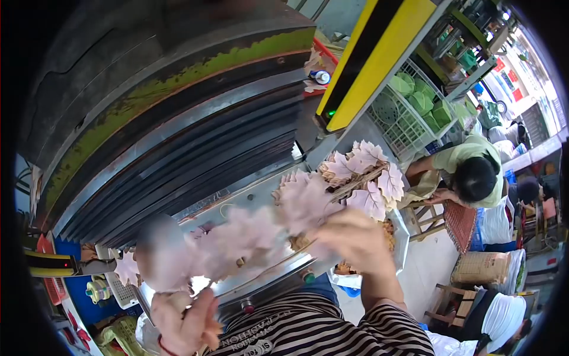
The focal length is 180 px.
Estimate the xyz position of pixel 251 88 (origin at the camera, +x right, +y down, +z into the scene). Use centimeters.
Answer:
(-4.5, -9.8, 17.0)

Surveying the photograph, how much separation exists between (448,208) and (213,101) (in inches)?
39.49

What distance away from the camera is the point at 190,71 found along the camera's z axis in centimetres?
10.9

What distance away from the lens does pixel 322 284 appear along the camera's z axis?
43.4 centimetres

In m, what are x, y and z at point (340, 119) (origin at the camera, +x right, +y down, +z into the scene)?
(0.047, -0.065, 0.178)

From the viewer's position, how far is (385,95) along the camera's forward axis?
0.59 metres

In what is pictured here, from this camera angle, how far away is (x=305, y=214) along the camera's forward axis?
0.810 feet

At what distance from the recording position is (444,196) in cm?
66.7

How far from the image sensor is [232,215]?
9.13 inches

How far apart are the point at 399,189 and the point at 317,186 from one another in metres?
0.24

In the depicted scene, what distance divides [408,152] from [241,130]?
2.284ft

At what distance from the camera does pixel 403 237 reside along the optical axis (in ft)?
2.40

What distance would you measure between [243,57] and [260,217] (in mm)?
193

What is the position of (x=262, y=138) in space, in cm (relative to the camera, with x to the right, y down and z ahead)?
(-4.8, -6.6, 26.5)

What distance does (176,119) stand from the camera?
0.471 ft

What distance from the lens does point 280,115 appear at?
0.24 meters
